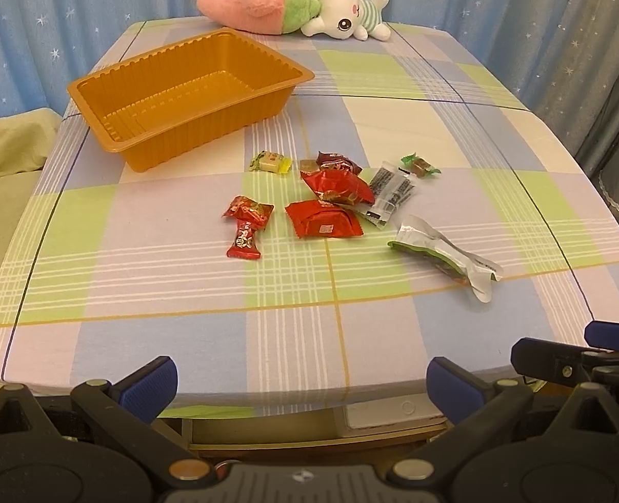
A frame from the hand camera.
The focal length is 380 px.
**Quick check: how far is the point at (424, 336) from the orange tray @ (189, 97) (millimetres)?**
453

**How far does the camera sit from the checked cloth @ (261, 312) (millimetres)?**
316

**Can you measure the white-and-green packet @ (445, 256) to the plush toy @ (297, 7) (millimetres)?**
565

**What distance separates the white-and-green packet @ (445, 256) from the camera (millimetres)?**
342

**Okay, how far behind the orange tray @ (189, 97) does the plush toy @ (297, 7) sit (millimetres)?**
109

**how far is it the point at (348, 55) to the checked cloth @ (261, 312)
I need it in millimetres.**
554

